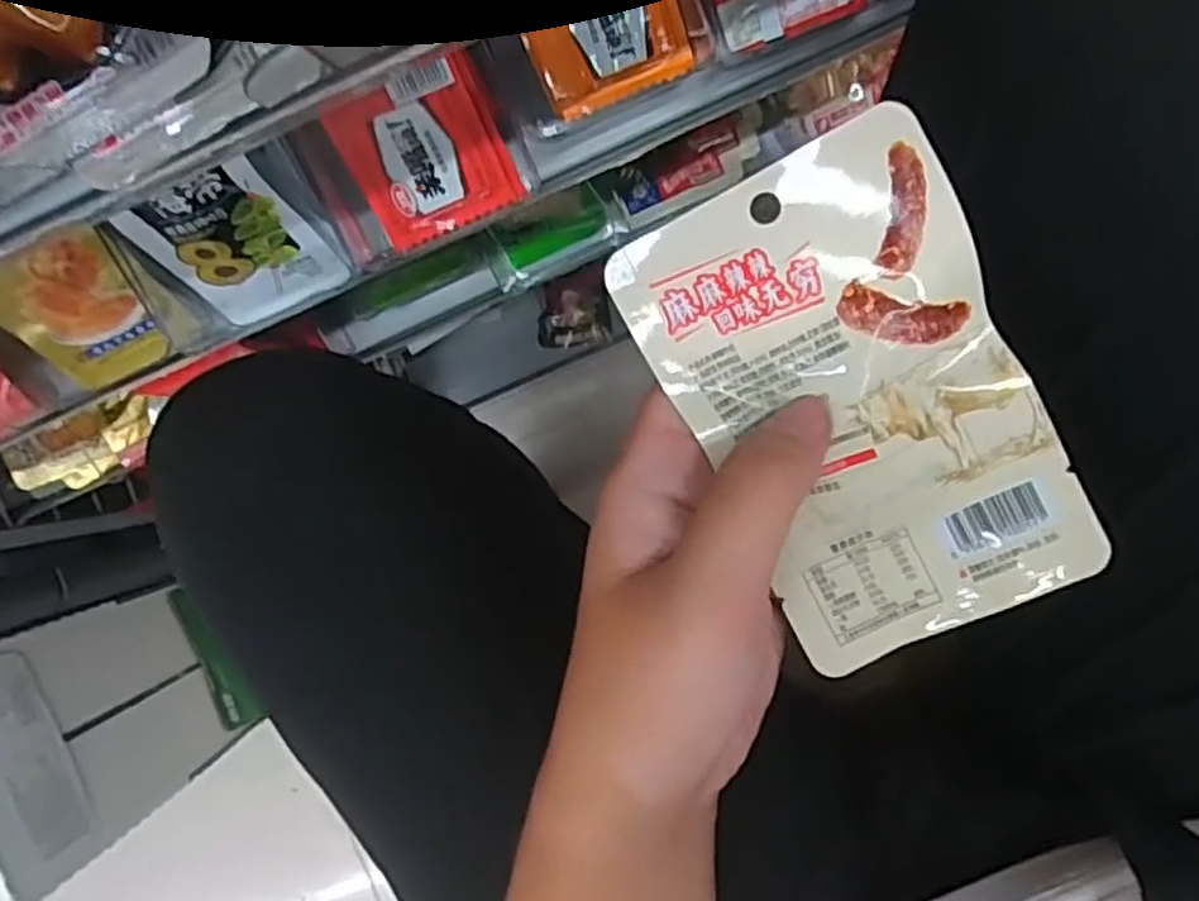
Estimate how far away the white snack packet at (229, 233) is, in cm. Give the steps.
Opposite edges: (130, 242), (293, 160)
True size ≈ 8.7 cm
Size in pixels = √((293 - 130)² + (242 - 160)²) = 182 px
Focal length ≈ 810 px
Distance = focal length × true size / size in pixels = 810 × 8.7 / 182 = 38.7 cm
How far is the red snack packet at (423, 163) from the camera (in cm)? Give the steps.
Opposite edges: (389, 78), (464, 227)
True size ≈ 8.0 cm
Size in pixels = √((464 - 389)² + (227 - 78)²) = 167 px
Distance = focal length × true size / size in pixels = 810 × 8.0 / 167 = 38.8 cm
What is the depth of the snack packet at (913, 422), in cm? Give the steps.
Opposite edges: (750, 176), (971, 622)
True size ≈ 13.7 cm
Size in pixels = √((971 - 750)² + (622 - 176)²) = 498 px
Distance = focal length × true size / size in pixels = 810 × 13.7 / 498 = 22.3 cm
